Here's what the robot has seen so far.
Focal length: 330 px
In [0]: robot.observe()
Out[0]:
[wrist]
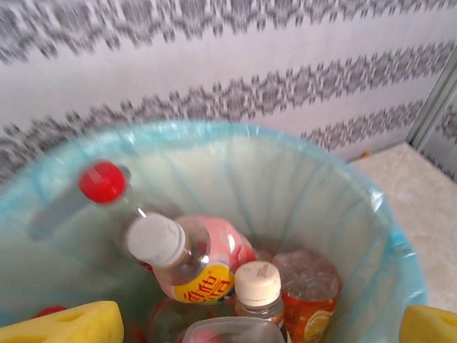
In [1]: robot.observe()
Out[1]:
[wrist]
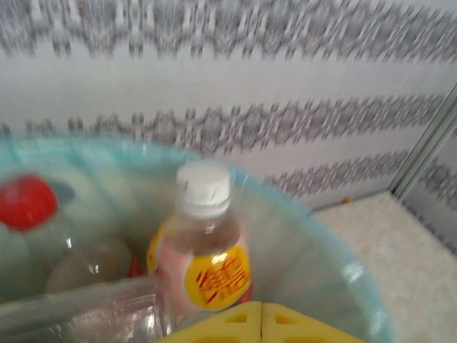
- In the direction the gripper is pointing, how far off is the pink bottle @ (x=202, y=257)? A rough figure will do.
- About 8cm
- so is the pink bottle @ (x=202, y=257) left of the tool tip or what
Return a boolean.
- True
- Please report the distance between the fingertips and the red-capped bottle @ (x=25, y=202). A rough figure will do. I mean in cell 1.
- About 16cm
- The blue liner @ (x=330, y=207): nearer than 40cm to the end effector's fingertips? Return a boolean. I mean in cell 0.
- True
